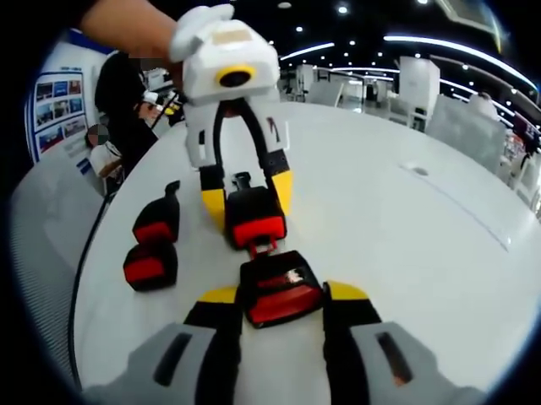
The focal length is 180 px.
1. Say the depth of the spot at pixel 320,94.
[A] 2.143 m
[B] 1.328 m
B
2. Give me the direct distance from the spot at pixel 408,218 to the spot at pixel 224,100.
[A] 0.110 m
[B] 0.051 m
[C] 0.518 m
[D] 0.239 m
D
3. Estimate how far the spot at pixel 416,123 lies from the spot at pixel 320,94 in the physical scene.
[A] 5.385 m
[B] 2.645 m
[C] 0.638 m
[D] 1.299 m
B
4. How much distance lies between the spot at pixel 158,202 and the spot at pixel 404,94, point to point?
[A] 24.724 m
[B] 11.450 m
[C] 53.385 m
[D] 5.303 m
D
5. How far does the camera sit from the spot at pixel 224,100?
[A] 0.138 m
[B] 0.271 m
A
